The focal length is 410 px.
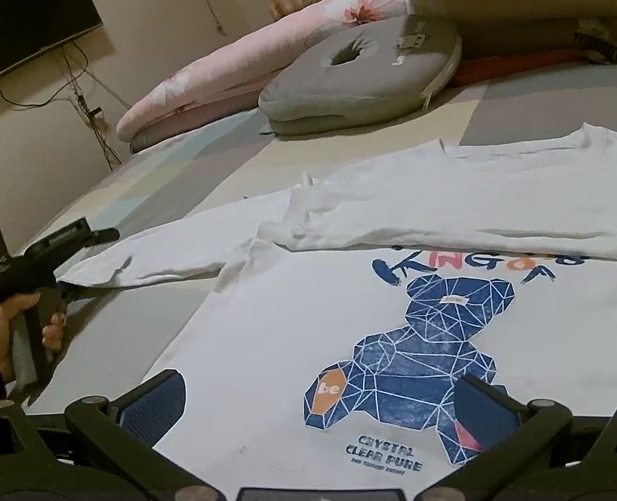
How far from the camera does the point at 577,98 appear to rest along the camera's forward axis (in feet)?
1.27

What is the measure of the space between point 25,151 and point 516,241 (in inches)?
76.78

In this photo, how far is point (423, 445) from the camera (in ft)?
0.54

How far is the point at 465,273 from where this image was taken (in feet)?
0.79

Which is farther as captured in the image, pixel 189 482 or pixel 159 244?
pixel 159 244

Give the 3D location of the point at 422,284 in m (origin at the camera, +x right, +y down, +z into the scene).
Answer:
(0.070, 0.021, 0.252)

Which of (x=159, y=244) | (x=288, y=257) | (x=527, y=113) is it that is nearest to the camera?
(x=288, y=257)

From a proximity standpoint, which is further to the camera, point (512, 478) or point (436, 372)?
point (436, 372)

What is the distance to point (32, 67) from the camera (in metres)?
1.51

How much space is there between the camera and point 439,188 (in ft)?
1.08

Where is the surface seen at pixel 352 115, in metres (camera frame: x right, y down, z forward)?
(0.059, -0.184, 0.546)

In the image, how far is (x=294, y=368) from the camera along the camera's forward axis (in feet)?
0.78

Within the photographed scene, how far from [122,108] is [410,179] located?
2.01 metres

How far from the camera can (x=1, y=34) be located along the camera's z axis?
4.237 feet

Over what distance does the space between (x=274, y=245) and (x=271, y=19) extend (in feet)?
8.87

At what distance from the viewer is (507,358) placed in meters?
0.18

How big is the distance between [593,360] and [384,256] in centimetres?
16.6

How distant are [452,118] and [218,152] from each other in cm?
47.1

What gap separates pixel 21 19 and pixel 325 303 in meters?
2.03

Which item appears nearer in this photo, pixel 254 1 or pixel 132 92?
pixel 132 92

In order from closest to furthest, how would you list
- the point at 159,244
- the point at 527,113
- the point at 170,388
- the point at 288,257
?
the point at 170,388
the point at 288,257
the point at 527,113
the point at 159,244

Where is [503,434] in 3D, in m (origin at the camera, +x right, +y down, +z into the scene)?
(0.050, 0.047, 0.091)

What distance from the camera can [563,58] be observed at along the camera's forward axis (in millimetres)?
496
